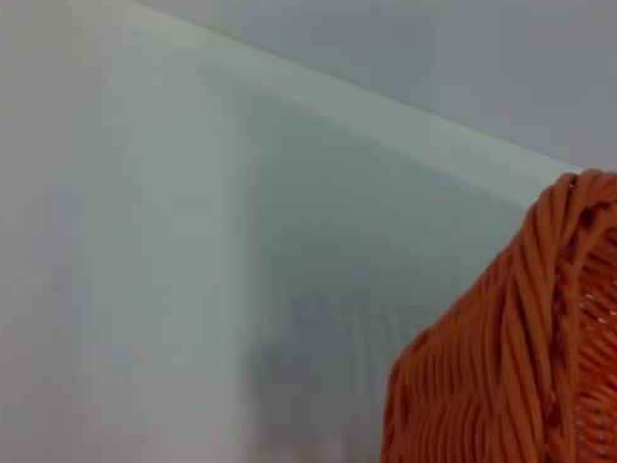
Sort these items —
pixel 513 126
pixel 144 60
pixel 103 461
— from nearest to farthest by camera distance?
1. pixel 103 461
2. pixel 144 60
3. pixel 513 126

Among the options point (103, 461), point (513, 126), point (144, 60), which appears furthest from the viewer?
point (513, 126)

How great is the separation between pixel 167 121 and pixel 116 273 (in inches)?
3.15

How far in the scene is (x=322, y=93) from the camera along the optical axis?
395 millimetres

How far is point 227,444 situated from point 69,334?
67 mm

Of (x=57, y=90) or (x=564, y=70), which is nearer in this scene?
(x=57, y=90)

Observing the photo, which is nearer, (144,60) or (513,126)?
(144,60)

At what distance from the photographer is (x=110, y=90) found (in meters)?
0.309

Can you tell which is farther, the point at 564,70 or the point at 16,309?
the point at 564,70

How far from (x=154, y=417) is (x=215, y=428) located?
2.3 cm

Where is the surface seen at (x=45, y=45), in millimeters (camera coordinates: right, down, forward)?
(-103, -73, 298)

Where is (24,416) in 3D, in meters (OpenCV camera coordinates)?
(-0.087, 0.057, 0.229)

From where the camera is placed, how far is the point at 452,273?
1.291 ft

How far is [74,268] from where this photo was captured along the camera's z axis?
0.261 m

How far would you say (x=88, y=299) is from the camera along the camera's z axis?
259 millimetres

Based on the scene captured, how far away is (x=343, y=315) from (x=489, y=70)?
0.588 ft

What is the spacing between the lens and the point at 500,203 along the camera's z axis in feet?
1.476

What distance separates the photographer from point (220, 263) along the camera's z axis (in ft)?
0.989

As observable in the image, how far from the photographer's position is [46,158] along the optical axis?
27.6 cm

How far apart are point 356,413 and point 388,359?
3.6 cm

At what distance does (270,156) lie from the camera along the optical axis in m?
0.349

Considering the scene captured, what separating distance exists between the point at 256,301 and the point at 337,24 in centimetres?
15.7

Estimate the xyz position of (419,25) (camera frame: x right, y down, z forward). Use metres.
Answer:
(0.056, -0.104, 0.389)
